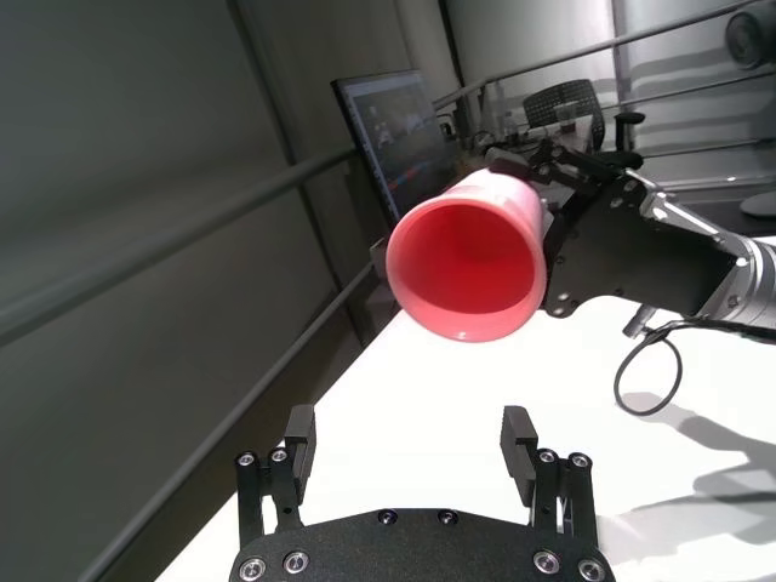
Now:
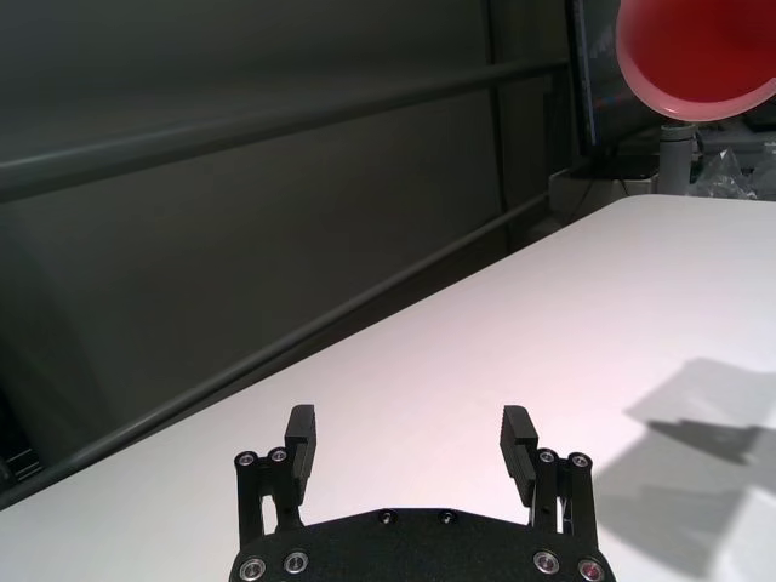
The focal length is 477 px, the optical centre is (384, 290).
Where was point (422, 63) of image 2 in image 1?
[224, 174]
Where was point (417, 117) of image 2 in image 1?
[233, 225]
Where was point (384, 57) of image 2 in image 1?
[184, 178]
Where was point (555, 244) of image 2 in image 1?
[394, 335]
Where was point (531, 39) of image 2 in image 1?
[320, 128]
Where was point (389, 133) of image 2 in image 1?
[209, 249]
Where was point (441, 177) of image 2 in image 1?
[272, 274]
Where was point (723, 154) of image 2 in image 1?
hidden
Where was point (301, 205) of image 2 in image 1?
[131, 350]
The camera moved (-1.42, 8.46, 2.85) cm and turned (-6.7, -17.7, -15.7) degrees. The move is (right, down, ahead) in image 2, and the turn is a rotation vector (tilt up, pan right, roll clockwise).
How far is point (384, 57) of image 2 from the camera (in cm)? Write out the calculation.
In image 1: (184, 178)
Lens distortion: small
Without the rotation = (184, 178) rotated by (6.7, 17.7, 15.7) degrees = (379, 98)
Disparity in y = 98 - 57 = 41 px
Pixels from centre = 98 - 290 = -192 px
Depth = (focal length × move down - pixels from centre × move ahead) / disparity = (477 × 8.46 - (-192) × 2.85) / 41 = (4035.42 - (-547.2)) / 41 = 4582.62 / 41 = 111.8 cm
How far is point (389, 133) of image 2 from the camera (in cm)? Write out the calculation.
In image 1: (209, 249)
Lens distortion: small
Without the rotation = (209, 249) rotated by (6.7, 17.7, 15.7) degrees = (384, 171)
Disparity in y = 171 - 133 = 38 px
Pixels from centre = 171 - 290 = -119 px
Depth = (focal length × move down - pixels from centre × move ahead) / disparity = (477 × 8.46 - (-119) × 2.85) / 38 = (4035.42 - (-339.15)) / 38 = 4374.57 / 38 = 115.1 cm
